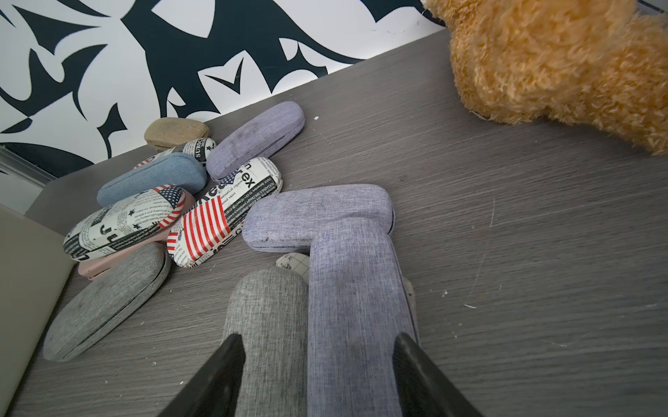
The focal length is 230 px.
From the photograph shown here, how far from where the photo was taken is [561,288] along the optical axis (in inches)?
6.46

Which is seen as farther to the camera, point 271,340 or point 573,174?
point 573,174

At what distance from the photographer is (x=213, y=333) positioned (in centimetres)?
23.5

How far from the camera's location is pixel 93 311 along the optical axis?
251mm

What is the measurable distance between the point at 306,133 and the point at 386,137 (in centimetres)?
12.2

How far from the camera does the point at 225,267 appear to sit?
27.1cm

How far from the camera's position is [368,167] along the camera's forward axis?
280 millimetres

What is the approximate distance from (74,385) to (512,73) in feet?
1.549

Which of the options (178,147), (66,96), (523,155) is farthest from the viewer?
(66,96)

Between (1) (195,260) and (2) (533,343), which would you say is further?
(1) (195,260)

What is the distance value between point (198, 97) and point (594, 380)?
616 millimetres

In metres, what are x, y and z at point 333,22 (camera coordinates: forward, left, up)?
(0.391, -0.021, 0.293)

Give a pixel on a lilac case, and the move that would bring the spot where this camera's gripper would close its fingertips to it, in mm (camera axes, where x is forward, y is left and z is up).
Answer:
(354, 288), offset (49, -19, 5)

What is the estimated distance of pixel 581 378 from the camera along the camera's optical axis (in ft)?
0.459

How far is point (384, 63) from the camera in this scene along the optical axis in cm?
38.5

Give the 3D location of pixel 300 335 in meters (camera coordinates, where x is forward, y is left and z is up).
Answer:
(0.149, 0.013, -0.075)

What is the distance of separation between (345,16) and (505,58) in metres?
0.349

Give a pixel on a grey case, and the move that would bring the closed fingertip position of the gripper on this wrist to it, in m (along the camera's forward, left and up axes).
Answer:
[267,317], offset (0.053, 0.035, -0.013)

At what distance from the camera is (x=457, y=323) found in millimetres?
174
